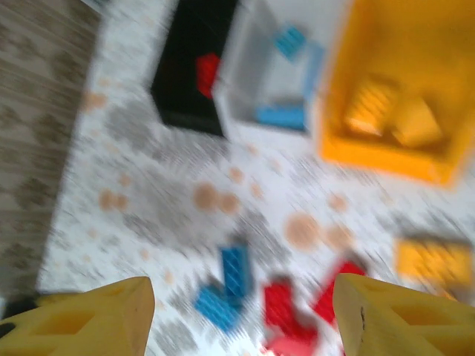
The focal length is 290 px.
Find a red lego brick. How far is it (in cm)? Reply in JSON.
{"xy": [277, 293], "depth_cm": 32.2}
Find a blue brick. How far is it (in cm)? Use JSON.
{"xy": [236, 271], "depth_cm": 34.9}
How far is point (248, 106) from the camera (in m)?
0.370
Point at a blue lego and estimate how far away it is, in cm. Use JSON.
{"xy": [211, 303], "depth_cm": 35.9}
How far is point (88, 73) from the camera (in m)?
0.675
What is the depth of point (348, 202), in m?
0.319
